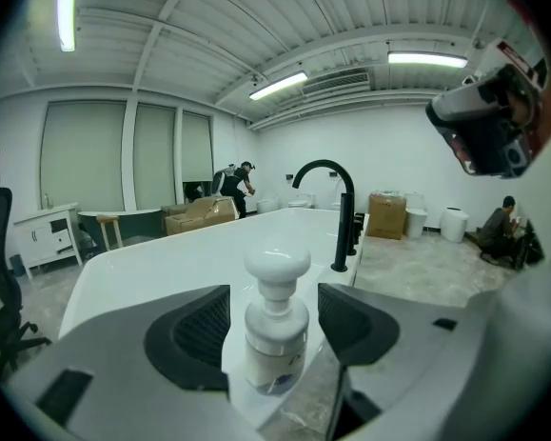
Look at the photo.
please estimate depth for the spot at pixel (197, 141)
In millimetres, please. 2688 millimetres
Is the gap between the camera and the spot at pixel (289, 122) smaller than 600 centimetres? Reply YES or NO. YES
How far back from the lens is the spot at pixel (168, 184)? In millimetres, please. 2445 millimetres
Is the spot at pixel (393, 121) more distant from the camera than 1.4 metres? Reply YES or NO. YES
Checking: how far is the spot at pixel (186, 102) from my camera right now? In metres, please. 2.222 metres
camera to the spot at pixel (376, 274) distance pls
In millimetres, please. 1207 millimetres
